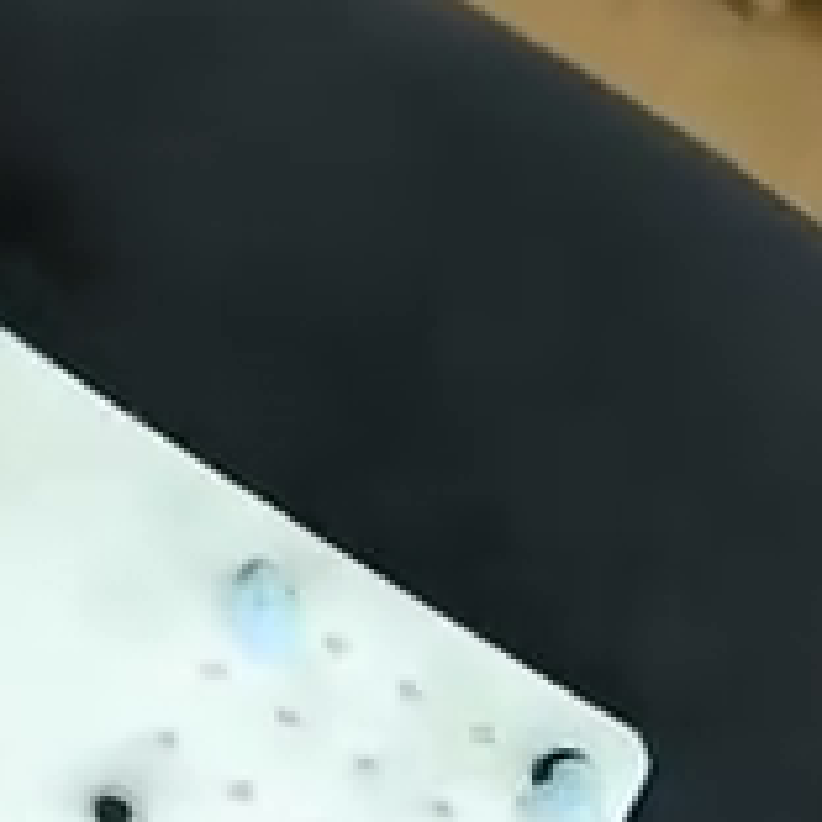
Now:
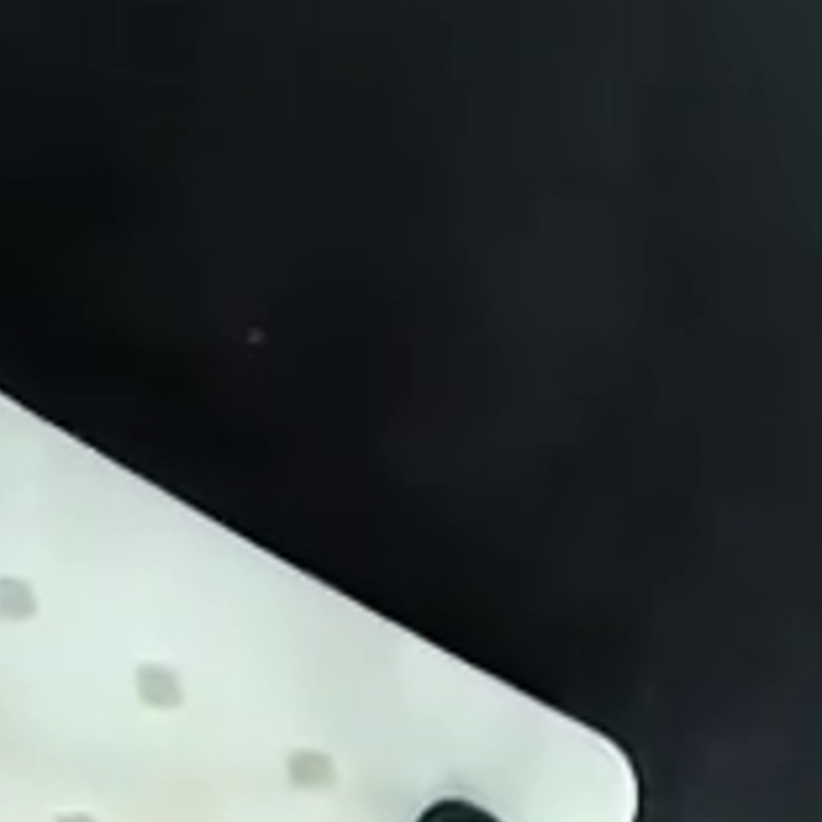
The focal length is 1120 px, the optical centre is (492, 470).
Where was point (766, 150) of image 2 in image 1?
[716, 435]
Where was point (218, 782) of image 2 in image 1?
[440, 740]
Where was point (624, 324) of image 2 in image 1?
[641, 526]
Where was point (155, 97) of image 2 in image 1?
[399, 403]
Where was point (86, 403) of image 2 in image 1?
[370, 554]
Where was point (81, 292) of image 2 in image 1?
[366, 499]
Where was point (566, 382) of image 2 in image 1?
[611, 554]
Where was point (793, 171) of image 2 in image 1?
[731, 445]
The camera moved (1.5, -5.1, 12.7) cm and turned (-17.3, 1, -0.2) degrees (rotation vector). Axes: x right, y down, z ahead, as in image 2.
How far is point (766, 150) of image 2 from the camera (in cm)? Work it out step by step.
Same point in image 1: (716, 435)
Lens distortion: too large to triangulate
Estimated depth ≈ 15.6 cm
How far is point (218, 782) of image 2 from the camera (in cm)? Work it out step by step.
Same point in image 1: (440, 740)
Lens distortion: too large to triangulate
Estimated depth ≈ 12.1 cm
